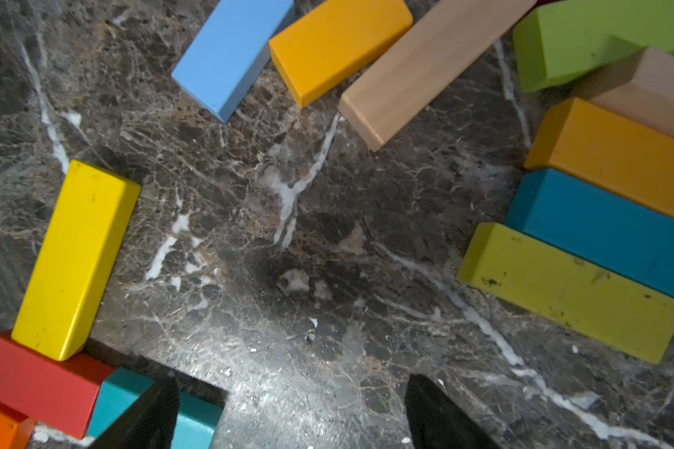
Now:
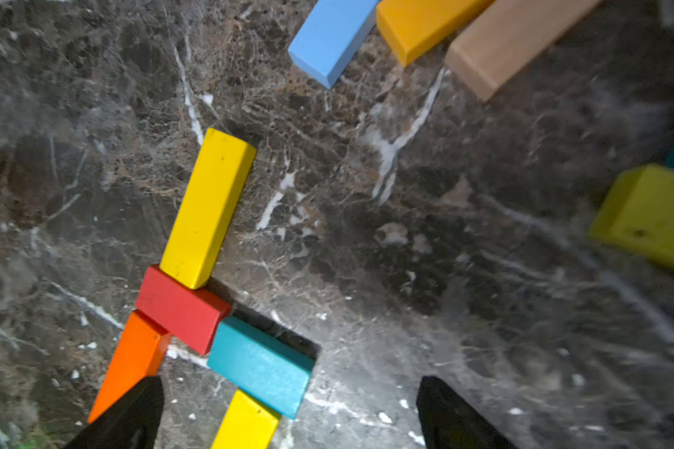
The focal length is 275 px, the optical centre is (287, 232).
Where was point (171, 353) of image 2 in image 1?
[39, 436]
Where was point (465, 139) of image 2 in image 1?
[358, 187]
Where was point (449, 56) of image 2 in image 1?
[342, 105]
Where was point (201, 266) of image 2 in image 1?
[71, 331]
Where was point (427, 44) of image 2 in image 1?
[323, 88]
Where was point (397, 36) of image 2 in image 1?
[290, 78]
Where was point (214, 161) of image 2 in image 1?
[82, 201]
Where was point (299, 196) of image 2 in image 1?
[195, 241]
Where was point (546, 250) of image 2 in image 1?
[426, 292]
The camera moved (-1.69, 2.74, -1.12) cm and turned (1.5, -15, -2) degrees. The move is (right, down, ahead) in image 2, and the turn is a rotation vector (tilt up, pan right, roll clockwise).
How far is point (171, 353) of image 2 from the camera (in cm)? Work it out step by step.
Same point in image 1: (39, 436)
Lens distortion: small, but non-square pixels can throw off triangulation
Depth by eye ≈ 19.3 cm
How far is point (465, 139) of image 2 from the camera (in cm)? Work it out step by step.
Same point in image 1: (358, 187)
Lens distortion: small
With the camera's turn undone = (358, 187) rotated by (-1.5, 15, 2) degrees = (444, 194)
Parallax in y = 194 - 139 = 55 px
Pixels from centre = 194 - 232 = -38 px
Depth = (focal length · move down - pixels from centre · move ahead) / parallax = (275 · 2.74 - (-38) · (-1.12)) / 55 = (753.5 - 42.56) / 55 = 710.94 / 55 = 12.9 cm
